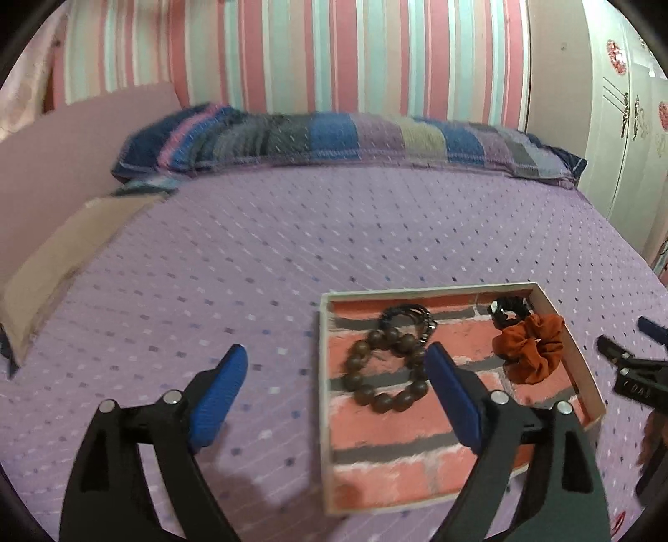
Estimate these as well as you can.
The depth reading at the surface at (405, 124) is eighty-five centimetres.
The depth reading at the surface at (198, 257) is forty-four centimetres.
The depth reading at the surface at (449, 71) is one hundred two centimetres.
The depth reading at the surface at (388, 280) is thirty-seven centimetres.
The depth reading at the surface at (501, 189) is sixty-nine centimetres.
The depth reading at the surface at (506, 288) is thirty-one centimetres.
